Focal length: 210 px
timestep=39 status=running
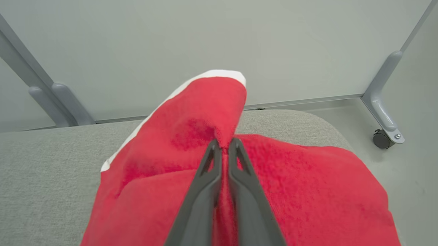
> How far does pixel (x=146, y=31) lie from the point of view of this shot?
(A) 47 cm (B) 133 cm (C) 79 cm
A
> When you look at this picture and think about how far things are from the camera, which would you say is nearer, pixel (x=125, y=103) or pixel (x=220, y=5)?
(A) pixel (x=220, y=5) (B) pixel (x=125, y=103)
A
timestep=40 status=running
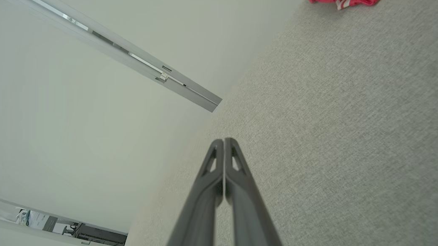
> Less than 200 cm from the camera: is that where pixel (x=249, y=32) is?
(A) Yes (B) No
A
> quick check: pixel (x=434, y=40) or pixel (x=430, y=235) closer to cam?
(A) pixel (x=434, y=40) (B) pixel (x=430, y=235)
B
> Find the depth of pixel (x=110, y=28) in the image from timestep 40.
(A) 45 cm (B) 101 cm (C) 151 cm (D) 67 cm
D
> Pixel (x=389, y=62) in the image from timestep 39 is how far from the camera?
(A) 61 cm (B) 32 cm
A
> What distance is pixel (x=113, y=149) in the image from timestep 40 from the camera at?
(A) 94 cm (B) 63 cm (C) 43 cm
A
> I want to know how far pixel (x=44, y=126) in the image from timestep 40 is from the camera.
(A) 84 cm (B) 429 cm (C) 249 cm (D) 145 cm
A
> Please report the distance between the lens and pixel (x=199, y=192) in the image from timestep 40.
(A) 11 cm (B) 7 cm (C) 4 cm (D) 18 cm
B
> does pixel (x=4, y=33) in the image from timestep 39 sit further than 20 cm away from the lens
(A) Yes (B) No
A
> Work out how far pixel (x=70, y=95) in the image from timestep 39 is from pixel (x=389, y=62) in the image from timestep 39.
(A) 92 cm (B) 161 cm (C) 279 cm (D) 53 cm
A
